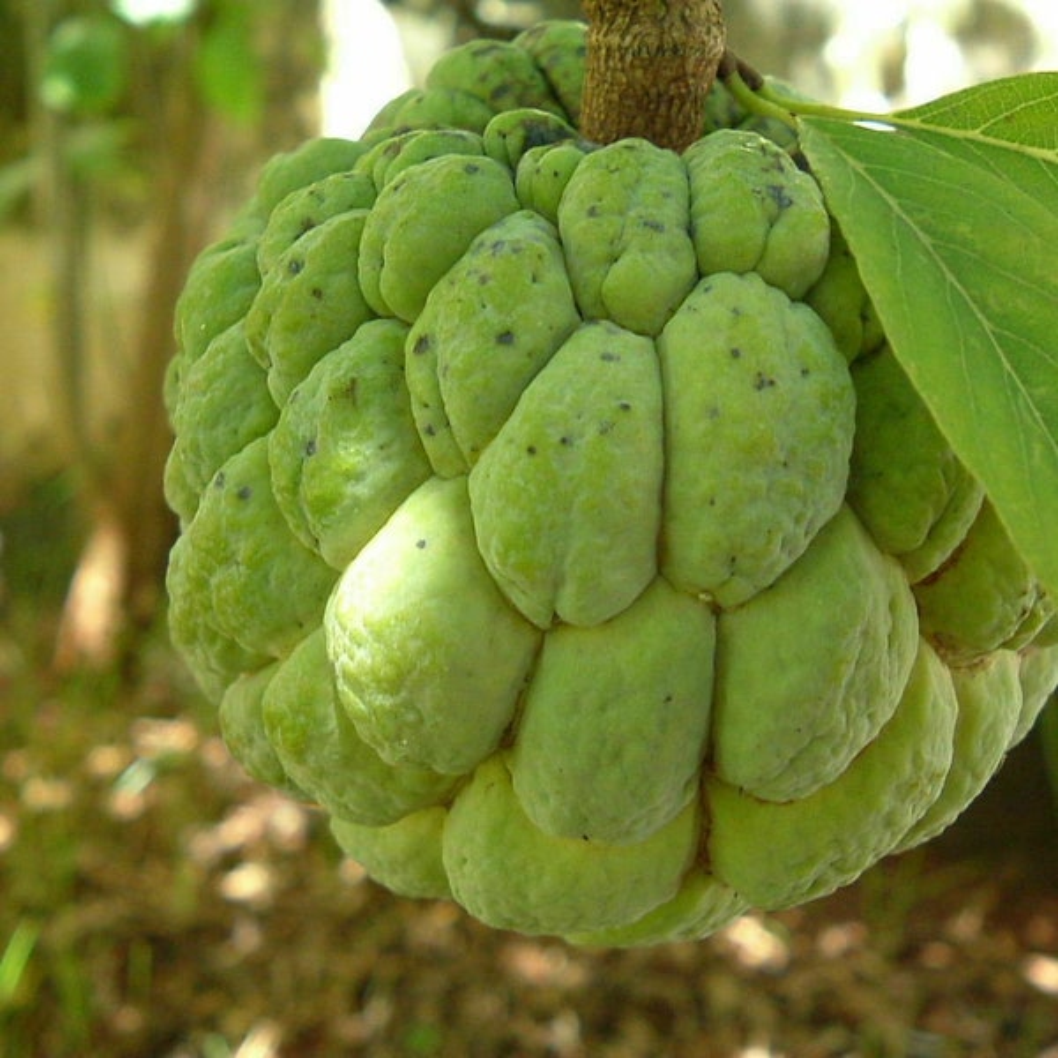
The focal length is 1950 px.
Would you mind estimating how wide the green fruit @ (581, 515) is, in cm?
8.5 cm
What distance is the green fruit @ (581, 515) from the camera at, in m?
0.172 m
